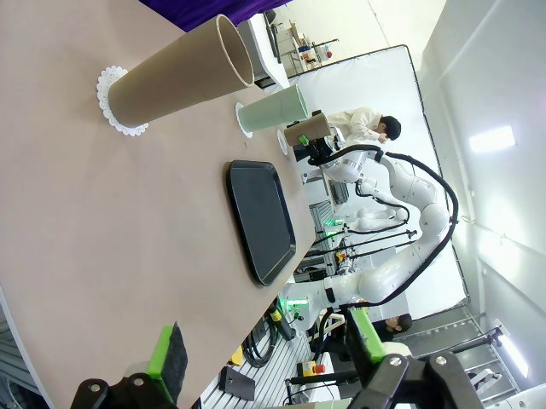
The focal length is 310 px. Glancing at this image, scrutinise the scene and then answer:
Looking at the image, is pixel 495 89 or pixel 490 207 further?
pixel 490 207

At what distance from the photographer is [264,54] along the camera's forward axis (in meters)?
1.311

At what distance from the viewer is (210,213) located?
0.492 m

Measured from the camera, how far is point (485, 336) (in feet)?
2.015

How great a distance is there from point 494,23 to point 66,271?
357.0cm

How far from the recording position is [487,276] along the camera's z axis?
3369 mm

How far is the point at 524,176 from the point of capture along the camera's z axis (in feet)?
7.745

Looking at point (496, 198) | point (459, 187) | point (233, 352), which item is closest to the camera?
point (233, 352)

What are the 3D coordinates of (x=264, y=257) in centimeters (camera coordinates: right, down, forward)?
(-0.6, 10.2, 66.6)

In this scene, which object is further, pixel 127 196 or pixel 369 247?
pixel 369 247

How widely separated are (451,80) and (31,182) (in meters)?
4.495

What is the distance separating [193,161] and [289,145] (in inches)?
29.73

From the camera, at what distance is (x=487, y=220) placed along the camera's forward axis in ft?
10.732

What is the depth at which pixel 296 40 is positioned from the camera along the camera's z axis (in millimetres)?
3761

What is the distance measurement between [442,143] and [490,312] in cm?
248.4

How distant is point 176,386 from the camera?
0.102 meters

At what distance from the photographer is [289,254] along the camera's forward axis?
0.852 meters

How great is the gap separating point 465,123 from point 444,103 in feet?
1.960

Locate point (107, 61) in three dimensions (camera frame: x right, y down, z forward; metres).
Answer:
(-0.195, -0.182, 0.311)

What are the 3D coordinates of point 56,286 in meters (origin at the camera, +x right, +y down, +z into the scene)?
(-0.169, 0.061, 0.203)

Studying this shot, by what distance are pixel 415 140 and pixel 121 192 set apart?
139.34 inches

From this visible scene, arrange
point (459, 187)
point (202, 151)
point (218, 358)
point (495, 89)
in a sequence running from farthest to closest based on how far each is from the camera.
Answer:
point (459, 187), point (495, 89), point (202, 151), point (218, 358)

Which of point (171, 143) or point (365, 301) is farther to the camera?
point (365, 301)
